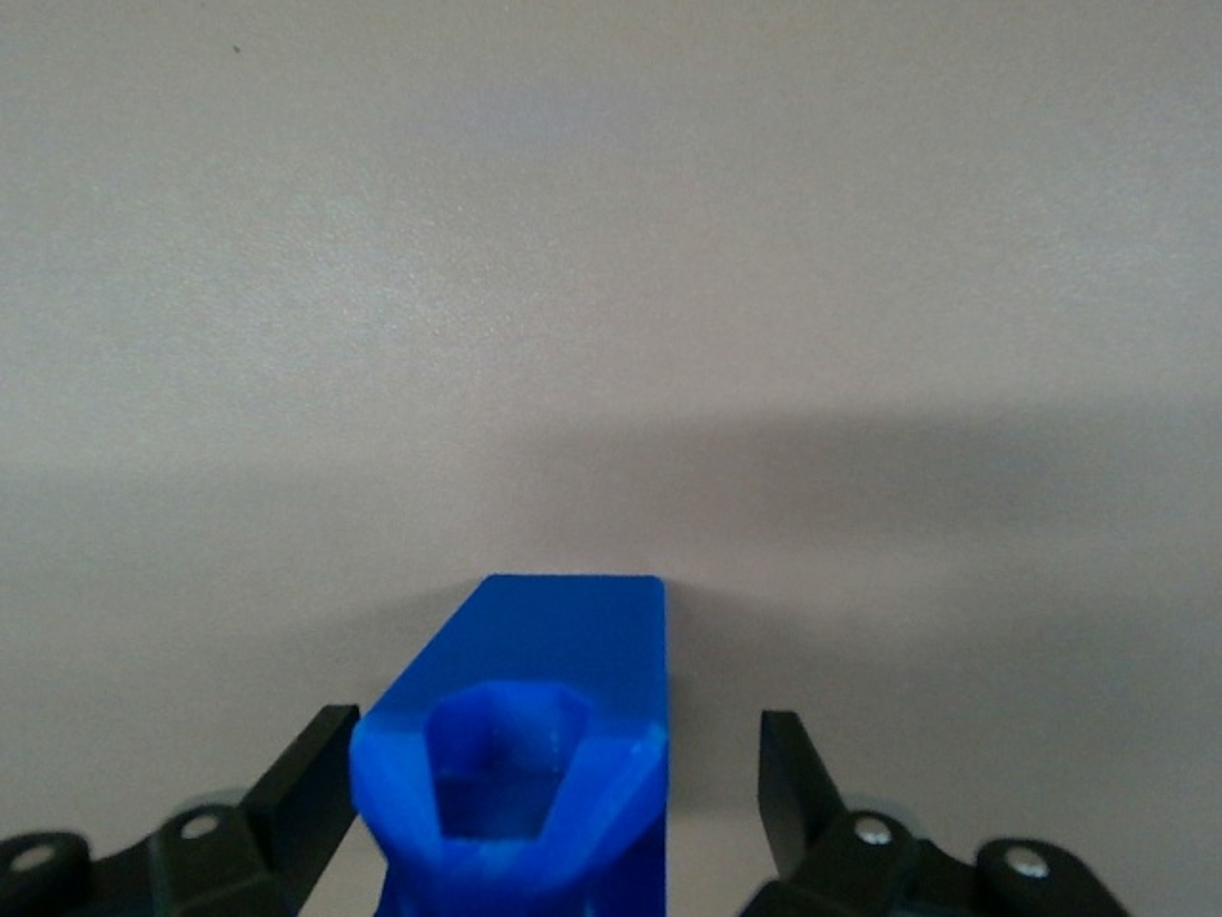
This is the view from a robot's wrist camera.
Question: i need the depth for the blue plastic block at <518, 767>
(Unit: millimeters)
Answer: 116

